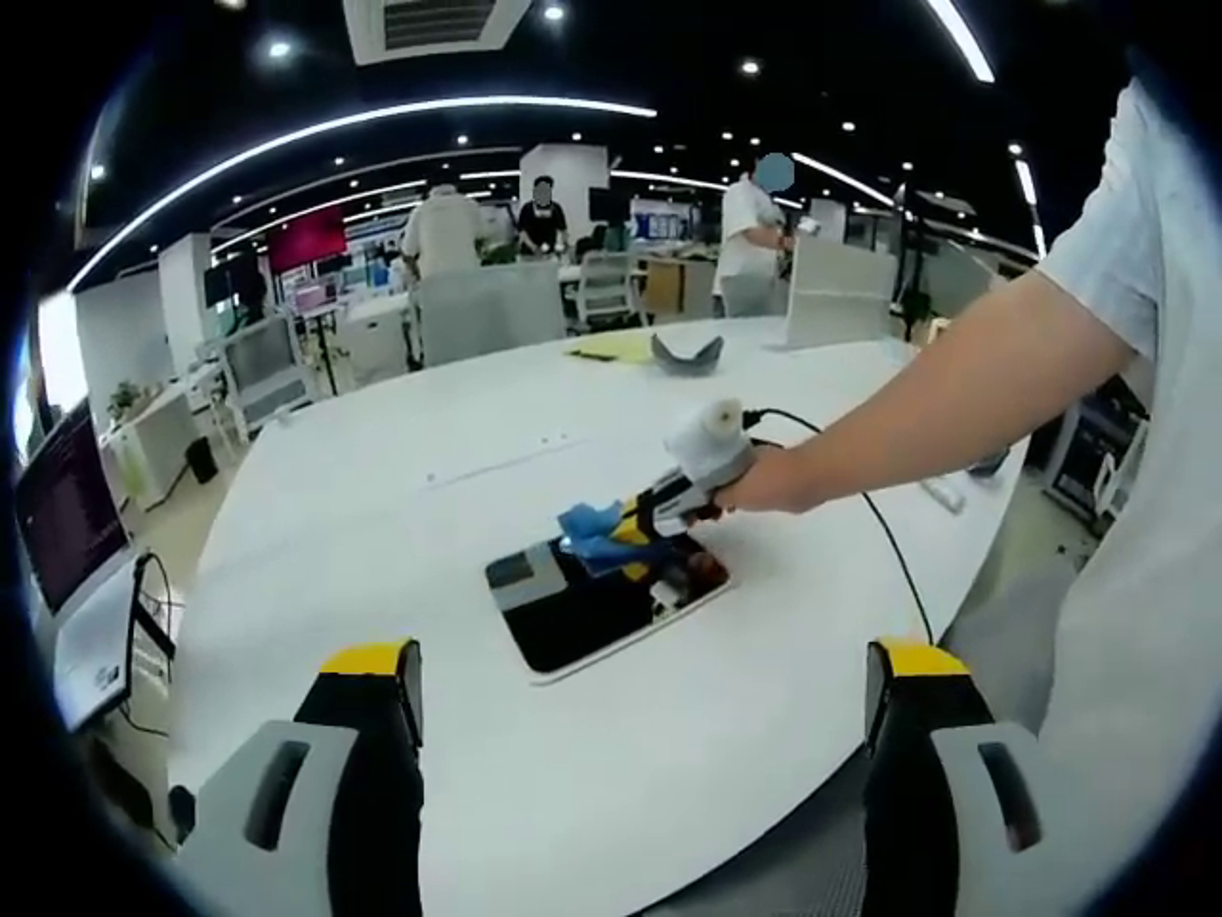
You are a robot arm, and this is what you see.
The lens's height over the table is 33.3 cm.
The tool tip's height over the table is 22.2 cm.
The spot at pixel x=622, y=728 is 0.0 cm above the table.
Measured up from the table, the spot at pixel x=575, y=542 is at 1.7 cm.
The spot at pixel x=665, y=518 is 6.6 cm above the table.
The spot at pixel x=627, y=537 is 3.0 cm above the table.
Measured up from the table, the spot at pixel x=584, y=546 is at 1.8 cm.
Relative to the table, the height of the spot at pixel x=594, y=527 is 3.0 cm.
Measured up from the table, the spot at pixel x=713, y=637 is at 0.0 cm.
